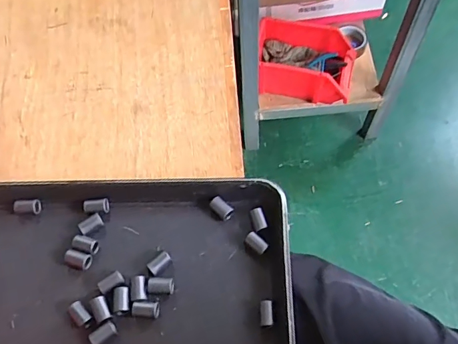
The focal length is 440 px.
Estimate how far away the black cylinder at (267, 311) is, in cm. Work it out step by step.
Opposite edges: (266, 299), (267, 326)
Physical span ≈ 2.2 cm
Apparent span = √((267 - 266)² + (326 - 299)²) = 27 px
Distance from the camera = focal length × physical span / apparent span = 440 × 2.2 / 27 = 35.9 cm
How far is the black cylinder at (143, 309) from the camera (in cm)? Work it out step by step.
Opposite edges: (131, 308), (159, 310)
Physical span ≈ 2.3 cm
Apparent span = √((159 - 131)² + (310 - 308)²) = 28 px
Distance from the camera = focal length × physical span / apparent span = 440 × 2.3 / 28 = 36.1 cm
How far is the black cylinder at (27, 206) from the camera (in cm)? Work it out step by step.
Opposite edges: (13, 206), (41, 206)
Physical span ≈ 2.7 cm
Apparent span = 41 - 13 = 28 px
Distance from the camera = focal length × physical span / apparent span = 440 × 2.7 / 28 = 42.4 cm
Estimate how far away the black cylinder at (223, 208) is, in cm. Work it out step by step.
Opposite edges: (210, 200), (230, 217)
Physical span ≈ 2.4 cm
Apparent span = √((230 - 210)² + (217 - 200)²) = 26 px
Distance from the camera = focal length × physical span / apparent span = 440 × 2.4 / 26 = 40.6 cm
